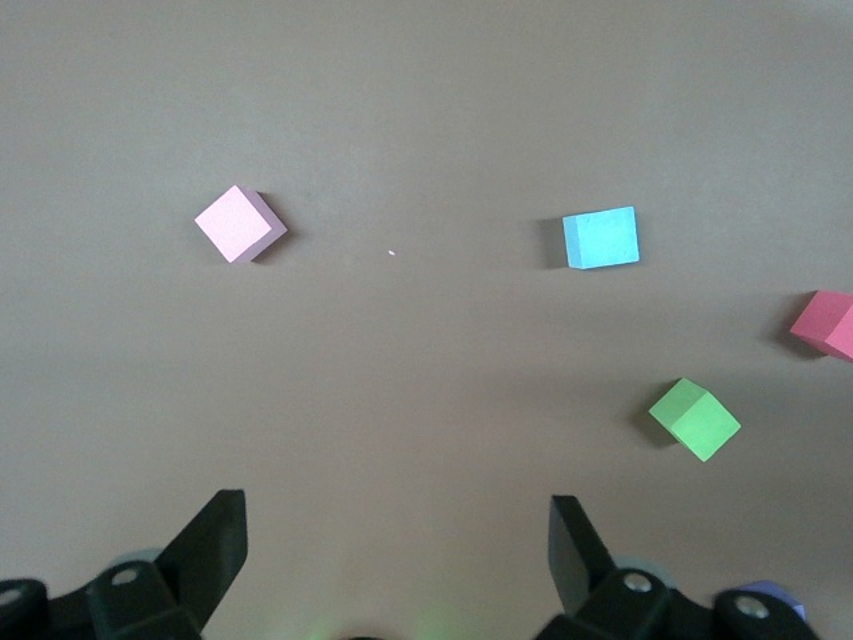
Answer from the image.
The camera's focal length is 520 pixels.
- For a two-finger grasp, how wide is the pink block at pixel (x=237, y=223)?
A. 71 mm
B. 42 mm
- A
